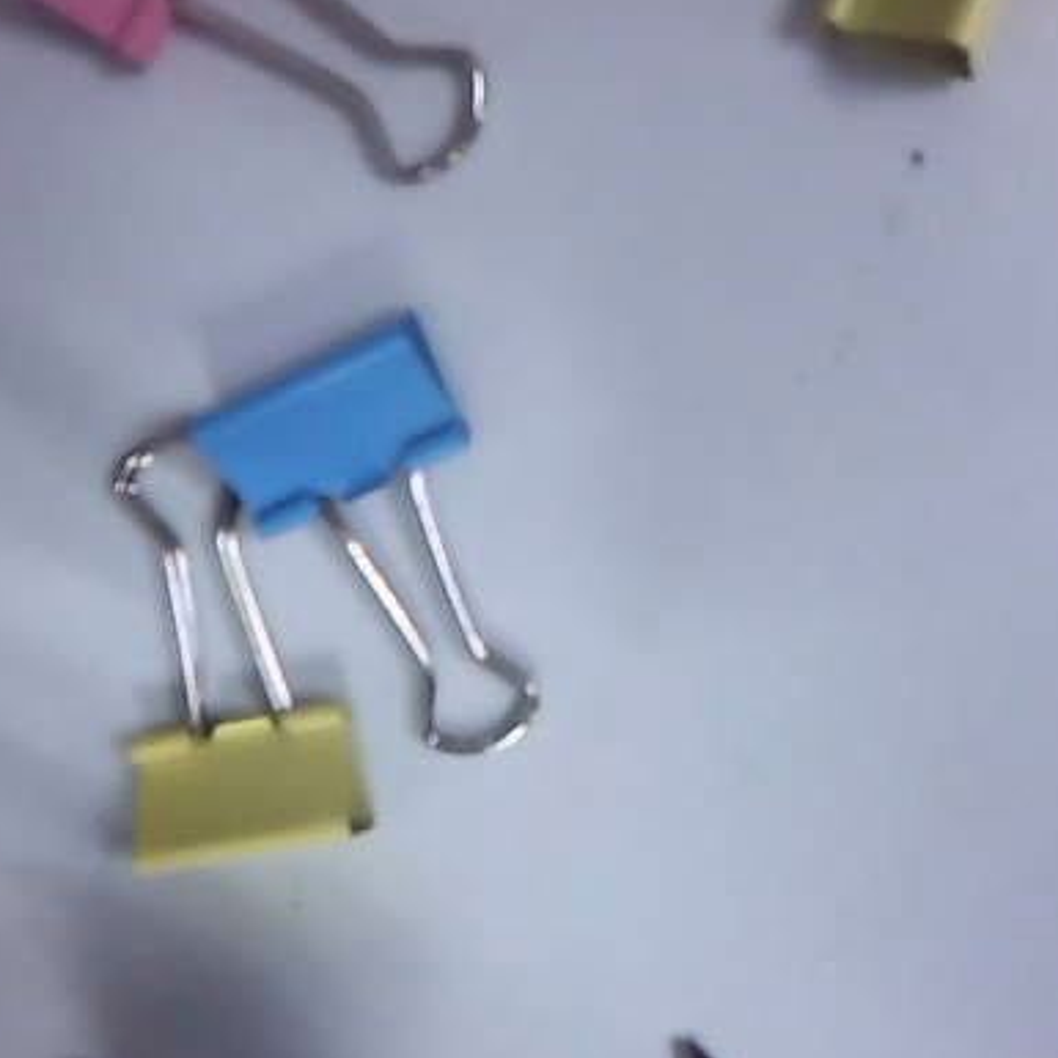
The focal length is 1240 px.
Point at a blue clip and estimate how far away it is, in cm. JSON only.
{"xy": [364, 410], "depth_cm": 13.0}
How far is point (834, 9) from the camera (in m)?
0.121
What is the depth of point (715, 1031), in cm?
14.8
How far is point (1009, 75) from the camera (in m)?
0.125
